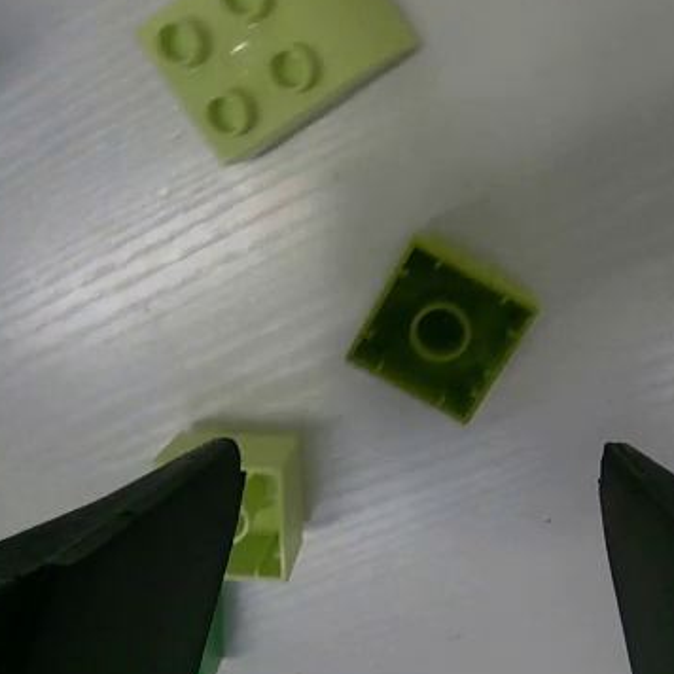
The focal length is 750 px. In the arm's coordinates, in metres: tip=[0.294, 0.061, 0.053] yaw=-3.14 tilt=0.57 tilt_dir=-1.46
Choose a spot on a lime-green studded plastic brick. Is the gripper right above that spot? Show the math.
Lime-green studded plastic brick: pixel (292, 23)
Where the gripper would land: (426, 424)
Error right in the image ≈ -0.027 m
Error up in the image ≈ 0.083 m
Image right, in the arm's axes = (cos(yaw), sin(yaw)) = (cos(-3.14), sin(-3.14)) = (-1.000, -0.002)
Image up, in the arm's axes = (-sin(yaw), cos(yaw)) = (0.002, -1.000)
Move = error right × image right + error up × image up = -0.027 × (-1.000, -0.002) + 0.083 × (0.002, -1.000) = (0.027, -0.083) m
Goal = tip + move = (0.294, 0.061) + (0.027, -0.083) = (0.321, -0.022) m
Distance to move = √(0.027² + (-0.083)²) = 0.087 m
Lined up (within 0.02 m)? 0.087 ≥ 0.02, so no
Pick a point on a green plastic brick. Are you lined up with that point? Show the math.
Green plastic brick: pixel (449, 320)
Where the gripper would land: (426, 424)
Error right in the image ≈ 0.005 m
Error up in the image ≈ 0.022 m
Image right, in the arm's axes = (cos(yaw), sin(yaw)) = (cos(-3.14), sin(-3.14)) = (-1.000, -0.002)
Image up, in the arm's axes = (-sin(yaw), cos(yaw)) = (0.002, -1.000)
Move = error right × image right + error up × image up = 0.005 × (-1.000, -0.002) + 0.022 × (0.002, -1.000) = (-0.005, -0.022) m
Goal = tip + move = (0.294, 0.061) + (-0.005, -0.022) = (0.289, 0.039) m
Distance to move = √((-0.005)² + (-0.022)²) = 0.023 m
Lined up (within 0.02 m)? 0.023 ≥ 0.02, so no
